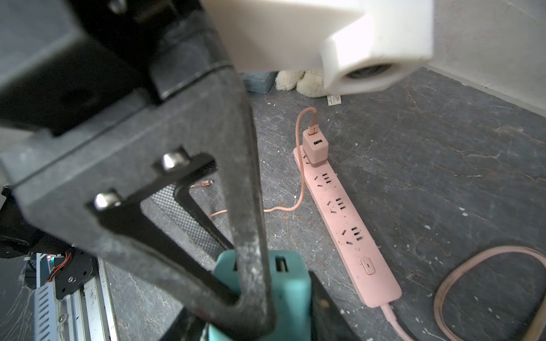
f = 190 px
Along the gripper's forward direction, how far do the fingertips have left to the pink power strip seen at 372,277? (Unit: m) 0.092 metres from the fingertips.
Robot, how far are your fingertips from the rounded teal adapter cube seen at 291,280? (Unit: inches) 1.1 inches, roughly.
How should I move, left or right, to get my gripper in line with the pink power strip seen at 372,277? My answer: right.
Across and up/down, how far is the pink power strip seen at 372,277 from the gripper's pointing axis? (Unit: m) It's 0.132 metres to the right and 0.124 metres down.
